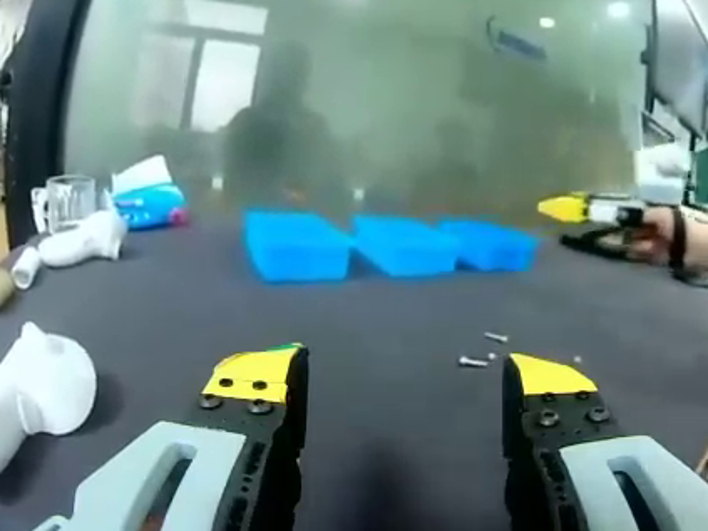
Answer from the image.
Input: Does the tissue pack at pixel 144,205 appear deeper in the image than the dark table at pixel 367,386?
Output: yes
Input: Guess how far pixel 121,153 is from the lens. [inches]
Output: 22 inches
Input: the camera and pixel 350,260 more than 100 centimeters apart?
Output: no
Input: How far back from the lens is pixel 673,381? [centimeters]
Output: 23 centimeters
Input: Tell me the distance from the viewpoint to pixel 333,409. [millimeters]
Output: 257 millimeters
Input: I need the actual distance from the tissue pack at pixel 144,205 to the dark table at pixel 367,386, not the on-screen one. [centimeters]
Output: 47 centimeters
